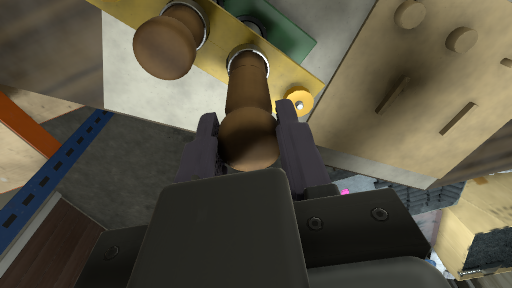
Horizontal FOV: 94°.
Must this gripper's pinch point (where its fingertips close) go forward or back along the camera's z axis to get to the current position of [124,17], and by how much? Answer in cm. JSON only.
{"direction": "forward", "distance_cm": 5.0}

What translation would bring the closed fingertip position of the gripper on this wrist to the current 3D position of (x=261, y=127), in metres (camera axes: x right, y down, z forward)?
(0.007, 0.005, -0.032)

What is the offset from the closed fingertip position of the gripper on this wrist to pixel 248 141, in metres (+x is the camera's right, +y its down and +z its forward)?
(0.000, 0.012, -0.027)

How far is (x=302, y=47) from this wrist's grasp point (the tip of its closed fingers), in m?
0.226

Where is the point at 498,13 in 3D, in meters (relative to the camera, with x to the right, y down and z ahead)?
(0.333, -0.179, 0.327)

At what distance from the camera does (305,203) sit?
2.86 inches

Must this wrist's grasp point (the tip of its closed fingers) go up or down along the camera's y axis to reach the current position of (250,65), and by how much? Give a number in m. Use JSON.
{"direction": "up", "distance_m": 0.051}

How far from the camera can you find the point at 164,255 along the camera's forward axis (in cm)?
4.4

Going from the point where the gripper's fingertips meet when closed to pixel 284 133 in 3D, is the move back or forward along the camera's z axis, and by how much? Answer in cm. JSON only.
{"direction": "back", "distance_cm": 3.9}

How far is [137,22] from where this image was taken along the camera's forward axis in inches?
8.28

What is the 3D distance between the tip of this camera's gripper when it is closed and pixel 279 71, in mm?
110

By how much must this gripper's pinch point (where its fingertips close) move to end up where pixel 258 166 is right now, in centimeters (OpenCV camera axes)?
(0.6, 2.7, -1.5)

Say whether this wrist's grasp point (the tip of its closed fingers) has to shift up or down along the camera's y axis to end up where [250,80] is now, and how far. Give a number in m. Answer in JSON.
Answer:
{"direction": "up", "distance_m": 0.032}

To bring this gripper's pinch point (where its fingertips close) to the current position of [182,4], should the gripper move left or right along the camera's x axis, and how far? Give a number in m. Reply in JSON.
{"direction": "left", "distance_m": 0.055}

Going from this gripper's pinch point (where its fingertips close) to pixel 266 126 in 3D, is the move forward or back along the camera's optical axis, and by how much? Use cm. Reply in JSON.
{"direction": "back", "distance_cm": 3.1}

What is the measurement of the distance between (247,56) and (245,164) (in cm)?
11.4

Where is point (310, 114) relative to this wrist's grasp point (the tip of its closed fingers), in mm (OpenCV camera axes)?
(101, -39, 262)

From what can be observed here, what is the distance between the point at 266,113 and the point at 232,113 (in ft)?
0.063

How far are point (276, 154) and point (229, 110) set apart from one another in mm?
48

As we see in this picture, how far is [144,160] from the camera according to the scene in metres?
1.541
